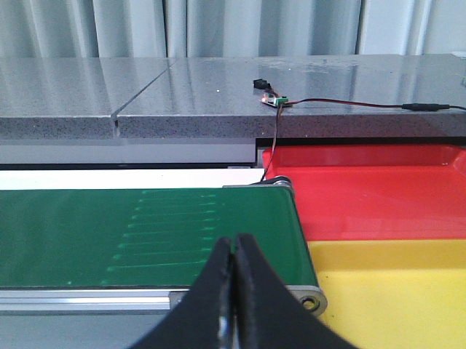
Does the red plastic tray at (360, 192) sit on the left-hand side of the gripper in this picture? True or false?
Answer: False
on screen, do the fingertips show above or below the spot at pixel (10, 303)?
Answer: The fingertips appear above the spot at pixel (10, 303) in the 2D image.
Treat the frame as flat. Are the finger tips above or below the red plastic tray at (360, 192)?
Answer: In the frame, the finger tips are below the red plastic tray at (360, 192).
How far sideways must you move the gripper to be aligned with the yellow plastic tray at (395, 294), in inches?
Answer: Taken left-right from the claw, the yellow plastic tray at (395, 294) is located 6.0 in right.
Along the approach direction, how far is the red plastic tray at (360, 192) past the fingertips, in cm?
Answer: Looking down the gripper's axis, the fingertips are behind the red plastic tray at (360, 192) by 37.9 cm.
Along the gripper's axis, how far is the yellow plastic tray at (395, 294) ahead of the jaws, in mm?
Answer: To be level with the yellow plastic tray at (395, 294), the gripper must still advance 183 mm.
